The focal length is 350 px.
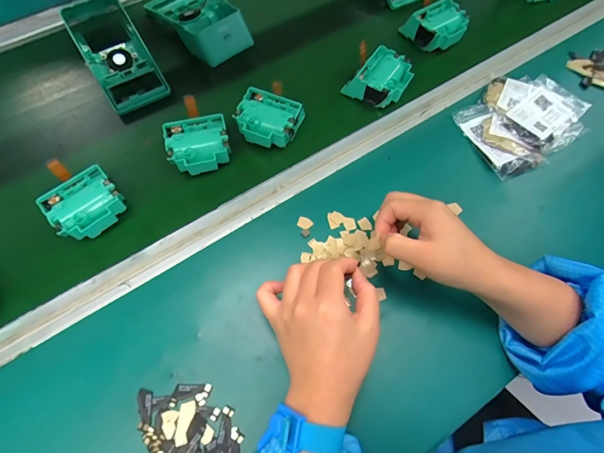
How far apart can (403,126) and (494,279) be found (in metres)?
0.255

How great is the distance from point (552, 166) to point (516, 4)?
348mm

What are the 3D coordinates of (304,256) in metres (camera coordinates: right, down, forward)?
(0.003, 0.035, 0.410)

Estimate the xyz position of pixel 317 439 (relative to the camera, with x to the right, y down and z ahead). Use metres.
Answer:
(0.012, 0.165, 0.274)

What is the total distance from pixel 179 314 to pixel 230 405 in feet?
0.346

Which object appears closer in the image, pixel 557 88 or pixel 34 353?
pixel 34 353

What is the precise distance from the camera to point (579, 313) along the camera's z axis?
0.331 m

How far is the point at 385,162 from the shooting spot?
0.471 metres

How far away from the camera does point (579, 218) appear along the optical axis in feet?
1.512

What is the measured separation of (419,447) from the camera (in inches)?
13.62

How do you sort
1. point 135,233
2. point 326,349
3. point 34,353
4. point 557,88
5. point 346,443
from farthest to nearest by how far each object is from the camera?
point 557,88 → point 135,233 → point 34,353 → point 346,443 → point 326,349

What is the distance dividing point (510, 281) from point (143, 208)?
1.350 ft

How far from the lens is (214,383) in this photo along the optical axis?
0.354m

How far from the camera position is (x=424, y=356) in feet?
1.265

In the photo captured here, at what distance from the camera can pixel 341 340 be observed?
0.286 m

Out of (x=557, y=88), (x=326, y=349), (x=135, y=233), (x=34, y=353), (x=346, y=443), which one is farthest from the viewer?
(x=557, y=88)

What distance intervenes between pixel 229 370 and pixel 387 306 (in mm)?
183

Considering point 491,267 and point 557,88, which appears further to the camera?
point 557,88

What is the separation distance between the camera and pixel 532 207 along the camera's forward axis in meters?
0.449

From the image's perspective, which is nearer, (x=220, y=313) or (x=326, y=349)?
(x=326, y=349)

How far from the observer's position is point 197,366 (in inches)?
14.13

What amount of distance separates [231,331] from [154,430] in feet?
0.366

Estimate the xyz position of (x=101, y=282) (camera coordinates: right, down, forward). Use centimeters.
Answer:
(-22.0, 6.1, 38.9)
